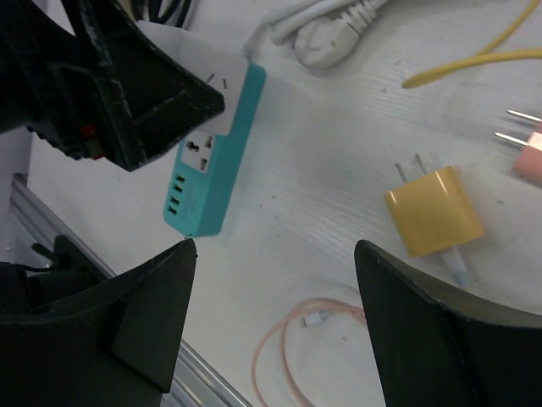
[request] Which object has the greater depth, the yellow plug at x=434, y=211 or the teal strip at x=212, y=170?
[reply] The teal strip
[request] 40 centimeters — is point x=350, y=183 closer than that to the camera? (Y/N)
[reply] Y
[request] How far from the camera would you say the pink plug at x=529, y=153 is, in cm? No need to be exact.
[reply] 16 centimeters
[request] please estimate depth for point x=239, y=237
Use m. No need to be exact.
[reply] 0.30 meters
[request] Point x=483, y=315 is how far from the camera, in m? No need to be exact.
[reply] 0.07 meters
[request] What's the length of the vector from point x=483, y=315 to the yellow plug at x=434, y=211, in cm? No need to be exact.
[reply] 13 centimeters
